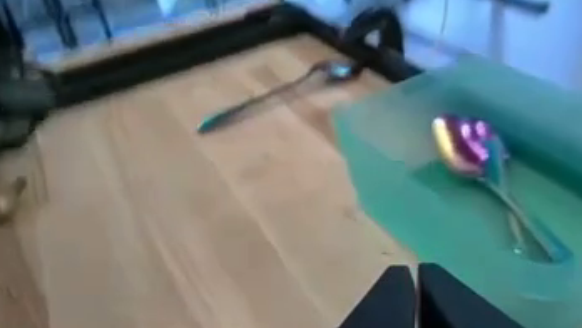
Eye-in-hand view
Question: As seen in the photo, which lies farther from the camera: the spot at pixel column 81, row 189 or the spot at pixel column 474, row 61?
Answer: the spot at pixel column 81, row 189

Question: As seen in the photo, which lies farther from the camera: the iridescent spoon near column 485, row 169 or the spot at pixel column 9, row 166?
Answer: the spot at pixel column 9, row 166

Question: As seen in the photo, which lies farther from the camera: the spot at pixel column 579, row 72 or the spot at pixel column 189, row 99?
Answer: the spot at pixel column 579, row 72

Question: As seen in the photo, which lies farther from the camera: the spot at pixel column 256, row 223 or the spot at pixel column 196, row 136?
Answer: the spot at pixel column 196, row 136

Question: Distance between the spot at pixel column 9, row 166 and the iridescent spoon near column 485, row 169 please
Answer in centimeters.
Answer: 41.2 cm

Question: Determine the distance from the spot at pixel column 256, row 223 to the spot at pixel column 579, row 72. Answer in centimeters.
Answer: 230.7 cm

